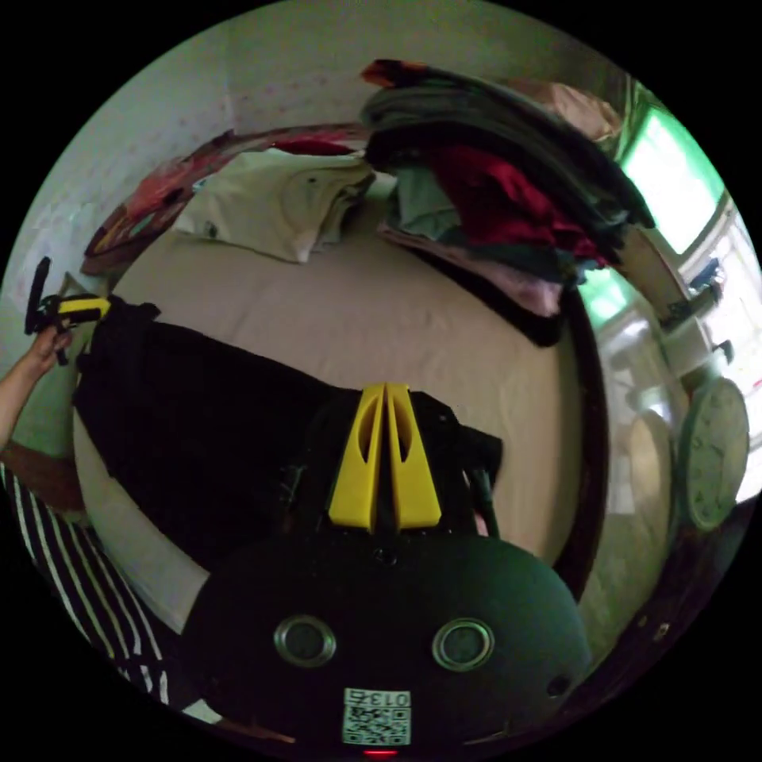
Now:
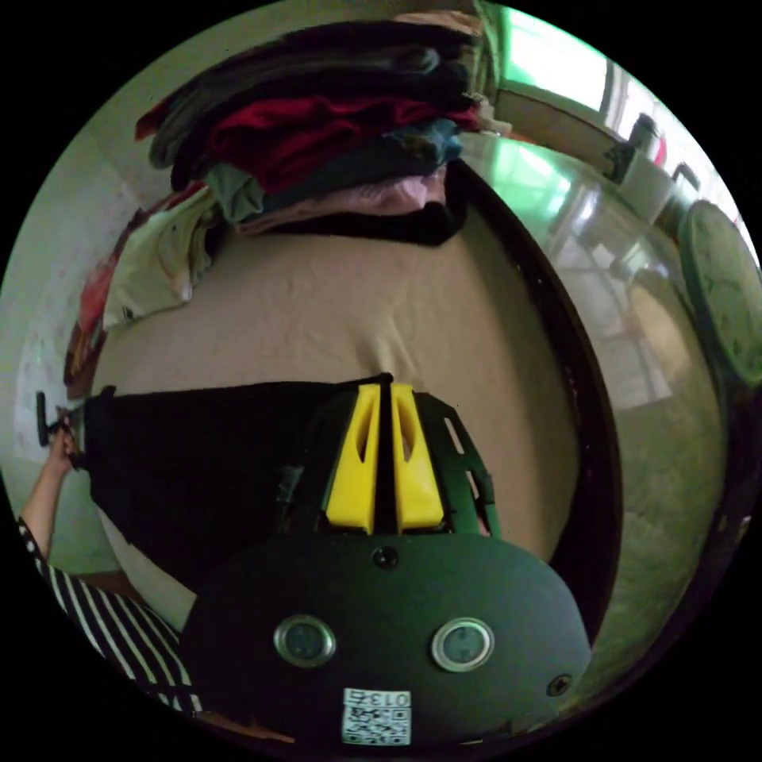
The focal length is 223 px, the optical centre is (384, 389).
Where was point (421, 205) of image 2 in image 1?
[547, 313]
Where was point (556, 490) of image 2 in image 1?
[555, 547]
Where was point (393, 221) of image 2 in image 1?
[520, 311]
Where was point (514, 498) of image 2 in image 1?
[533, 545]
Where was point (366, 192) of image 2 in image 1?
[512, 275]
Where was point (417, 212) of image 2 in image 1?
[543, 317]
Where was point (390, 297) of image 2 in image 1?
[503, 374]
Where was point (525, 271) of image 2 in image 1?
[586, 393]
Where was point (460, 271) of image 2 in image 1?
[549, 375]
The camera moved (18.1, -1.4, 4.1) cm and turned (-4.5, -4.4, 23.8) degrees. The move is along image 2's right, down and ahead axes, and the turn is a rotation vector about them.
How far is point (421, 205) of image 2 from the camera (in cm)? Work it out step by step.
Match in image 1: (547, 313)
Lens distortion: too large to triangulate
Depth ≈ 25.2 cm
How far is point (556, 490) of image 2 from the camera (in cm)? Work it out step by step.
Match in image 1: (555, 547)
Lens distortion: too large to triangulate
Depth ≈ 19.7 cm
